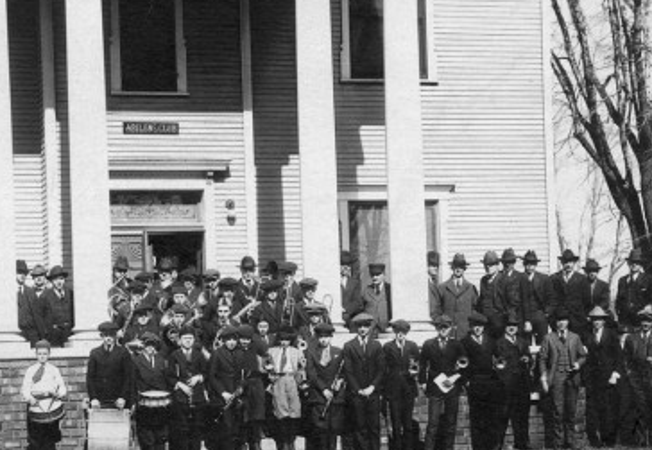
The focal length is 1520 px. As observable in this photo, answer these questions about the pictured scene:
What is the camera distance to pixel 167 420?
656 inches

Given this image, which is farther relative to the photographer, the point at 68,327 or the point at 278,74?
the point at 278,74

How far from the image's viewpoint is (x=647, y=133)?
31378 mm

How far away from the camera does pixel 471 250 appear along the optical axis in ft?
77.3

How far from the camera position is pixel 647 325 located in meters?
19.3

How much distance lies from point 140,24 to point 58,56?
1388 mm

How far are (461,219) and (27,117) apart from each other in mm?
6811

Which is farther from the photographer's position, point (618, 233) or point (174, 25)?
point (618, 233)

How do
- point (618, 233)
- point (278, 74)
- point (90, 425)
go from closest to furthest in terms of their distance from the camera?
point (90, 425) < point (278, 74) < point (618, 233)

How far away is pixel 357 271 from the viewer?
22.3 meters

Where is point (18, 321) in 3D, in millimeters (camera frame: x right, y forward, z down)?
(-3669, 18033, 1164)

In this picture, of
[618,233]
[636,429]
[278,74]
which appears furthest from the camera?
[618,233]

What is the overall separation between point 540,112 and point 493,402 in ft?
25.5

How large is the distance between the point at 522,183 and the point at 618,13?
8436 millimetres

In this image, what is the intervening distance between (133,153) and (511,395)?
6929 mm

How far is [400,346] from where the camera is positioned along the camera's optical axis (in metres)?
17.4

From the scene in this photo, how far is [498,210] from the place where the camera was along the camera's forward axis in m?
23.8

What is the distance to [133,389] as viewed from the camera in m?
16.0

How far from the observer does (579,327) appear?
1937 centimetres

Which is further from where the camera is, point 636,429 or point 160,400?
point 636,429

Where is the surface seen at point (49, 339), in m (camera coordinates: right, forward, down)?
(-3.28, 17.91, 1.36)

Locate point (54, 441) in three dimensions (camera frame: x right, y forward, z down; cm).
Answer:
(-290, 1624, 232)

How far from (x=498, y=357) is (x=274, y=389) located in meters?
2.92
